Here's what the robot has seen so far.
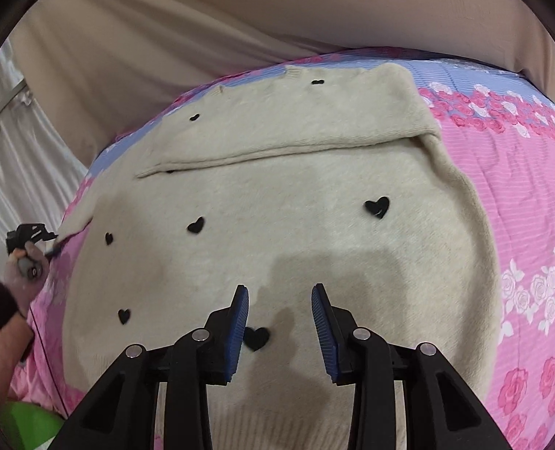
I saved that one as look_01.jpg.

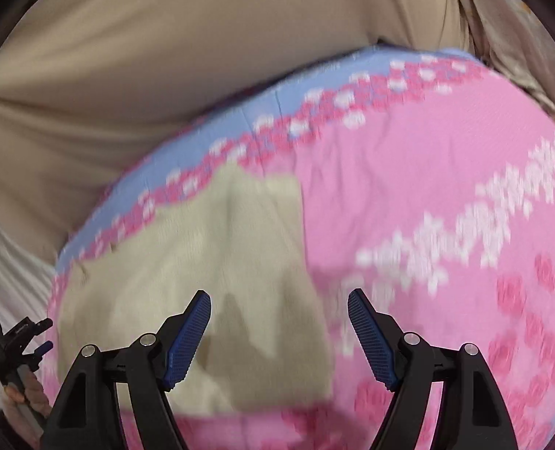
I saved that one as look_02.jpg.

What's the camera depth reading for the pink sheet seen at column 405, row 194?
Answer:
Somewhere near 19.7cm.
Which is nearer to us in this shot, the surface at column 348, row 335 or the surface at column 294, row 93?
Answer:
the surface at column 348, row 335
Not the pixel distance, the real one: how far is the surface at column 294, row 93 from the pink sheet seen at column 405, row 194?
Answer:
Roughly 30.4cm.
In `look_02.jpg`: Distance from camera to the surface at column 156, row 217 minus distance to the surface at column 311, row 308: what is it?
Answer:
16.8cm more distance.
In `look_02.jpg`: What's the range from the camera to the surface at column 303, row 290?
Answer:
17.9cm.
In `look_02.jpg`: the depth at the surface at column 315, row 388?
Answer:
The camera is 13.4cm from the surface at column 315, row 388.
